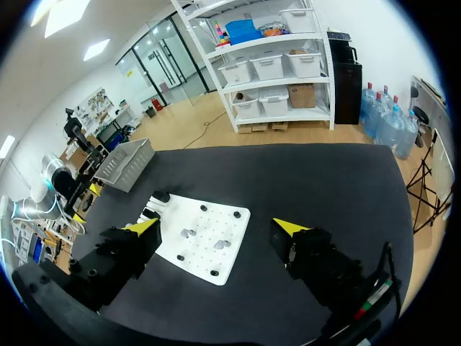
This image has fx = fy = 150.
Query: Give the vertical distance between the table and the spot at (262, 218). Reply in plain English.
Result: Relative to the table, the height of the spot at (262, 218) is 0 millimetres.
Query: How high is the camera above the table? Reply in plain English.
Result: The lens's height over the table is 272 millimetres.
